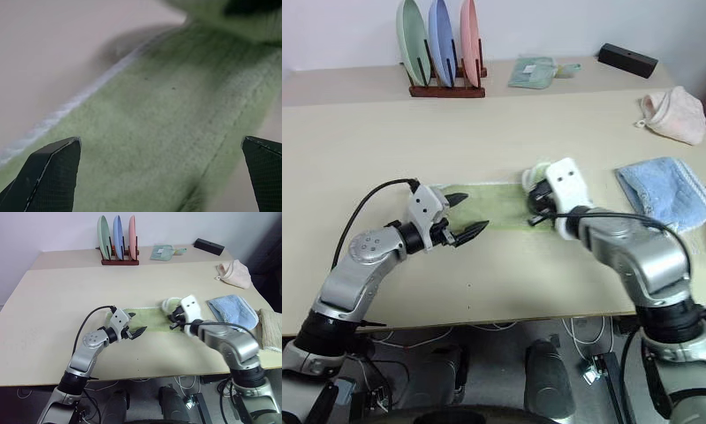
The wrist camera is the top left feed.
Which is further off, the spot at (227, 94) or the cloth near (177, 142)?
The spot at (227, 94).

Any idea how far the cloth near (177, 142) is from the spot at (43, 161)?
Around 9.1 cm.

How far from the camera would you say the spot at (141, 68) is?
Around 21.6 cm.

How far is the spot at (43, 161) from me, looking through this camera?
Around 7.2 cm.

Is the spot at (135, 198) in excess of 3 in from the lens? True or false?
True.

